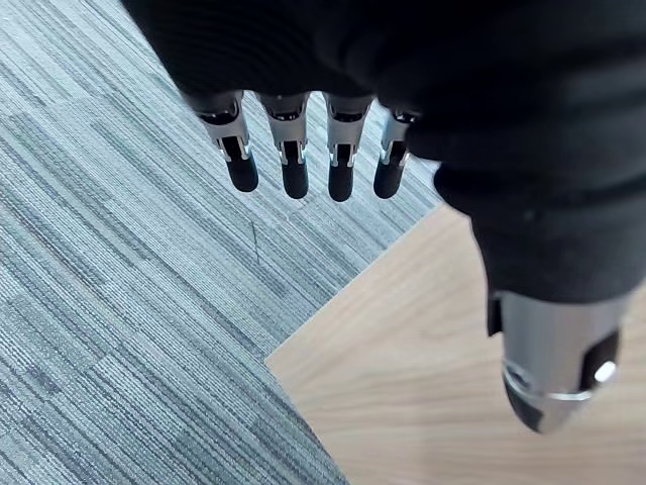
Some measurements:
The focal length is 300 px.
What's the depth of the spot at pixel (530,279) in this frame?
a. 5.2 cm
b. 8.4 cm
a
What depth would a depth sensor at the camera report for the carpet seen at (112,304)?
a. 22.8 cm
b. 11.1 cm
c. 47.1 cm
c
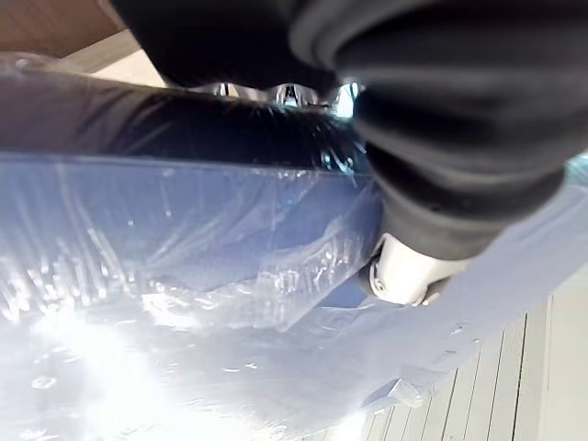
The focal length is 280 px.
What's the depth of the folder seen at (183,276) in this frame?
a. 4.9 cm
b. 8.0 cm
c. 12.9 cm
b
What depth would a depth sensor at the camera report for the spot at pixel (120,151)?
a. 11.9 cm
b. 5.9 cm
b
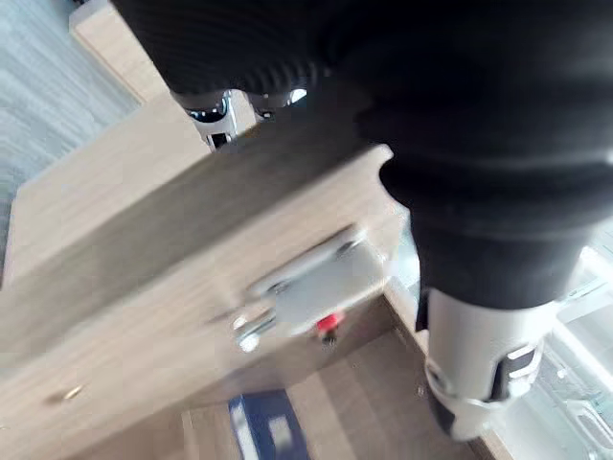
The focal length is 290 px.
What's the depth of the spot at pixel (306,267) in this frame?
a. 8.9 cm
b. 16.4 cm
b
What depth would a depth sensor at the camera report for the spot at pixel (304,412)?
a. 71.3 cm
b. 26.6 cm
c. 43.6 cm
a
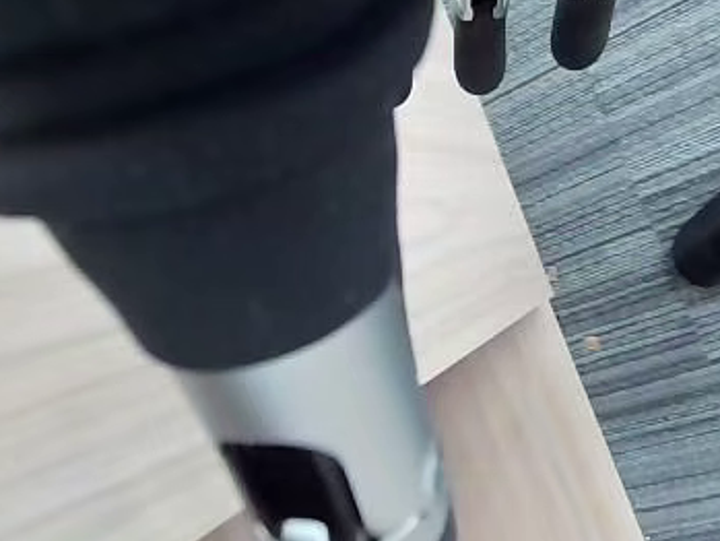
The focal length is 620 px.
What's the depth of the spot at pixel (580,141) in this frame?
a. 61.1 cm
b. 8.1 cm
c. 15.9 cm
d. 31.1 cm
a
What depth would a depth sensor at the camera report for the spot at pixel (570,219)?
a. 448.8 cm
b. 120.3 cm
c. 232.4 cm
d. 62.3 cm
d
